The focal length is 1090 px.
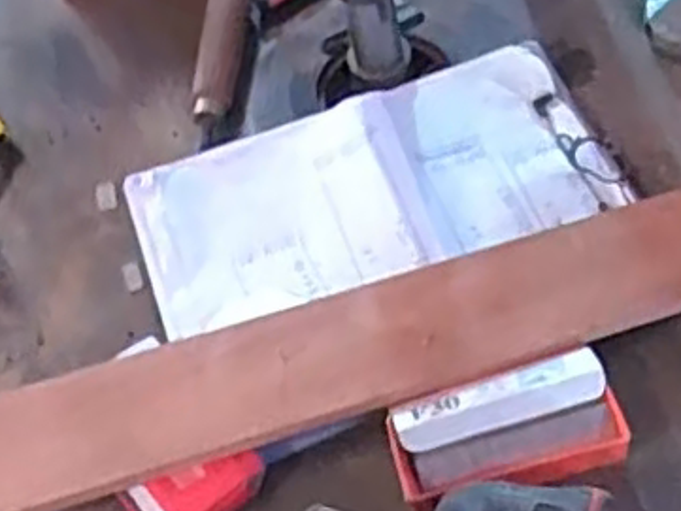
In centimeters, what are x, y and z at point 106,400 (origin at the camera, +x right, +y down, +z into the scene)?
(-14.1, 8.8, 66.9)

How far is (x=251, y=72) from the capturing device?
854 millimetres

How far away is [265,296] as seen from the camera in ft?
2.359

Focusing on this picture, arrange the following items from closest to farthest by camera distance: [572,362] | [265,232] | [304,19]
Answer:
1. [572,362]
2. [265,232]
3. [304,19]

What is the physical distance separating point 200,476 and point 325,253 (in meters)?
0.177

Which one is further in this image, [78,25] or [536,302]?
[78,25]

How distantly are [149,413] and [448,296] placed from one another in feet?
0.639

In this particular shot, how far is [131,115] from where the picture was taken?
2.811ft

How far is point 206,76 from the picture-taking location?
0.833 m

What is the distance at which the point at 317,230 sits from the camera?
749 mm

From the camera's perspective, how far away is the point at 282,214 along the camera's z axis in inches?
29.94

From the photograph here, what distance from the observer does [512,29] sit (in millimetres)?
824

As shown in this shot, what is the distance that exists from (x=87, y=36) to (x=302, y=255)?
0.306m

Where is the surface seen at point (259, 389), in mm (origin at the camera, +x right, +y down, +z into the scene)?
(-49, 81, 664)

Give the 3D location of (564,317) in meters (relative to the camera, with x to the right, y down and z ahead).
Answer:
(0.137, 0.038, 0.659)

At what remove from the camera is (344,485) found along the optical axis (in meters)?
0.665

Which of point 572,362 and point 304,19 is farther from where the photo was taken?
point 304,19

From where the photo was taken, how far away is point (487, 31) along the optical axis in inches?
32.60

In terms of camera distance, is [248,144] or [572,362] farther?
[248,144]

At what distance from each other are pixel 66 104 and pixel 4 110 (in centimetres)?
4.8

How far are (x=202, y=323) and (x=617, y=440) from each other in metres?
0.274

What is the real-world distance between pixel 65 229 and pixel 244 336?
19.6cm

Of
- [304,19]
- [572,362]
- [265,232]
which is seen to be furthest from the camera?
[304,19]
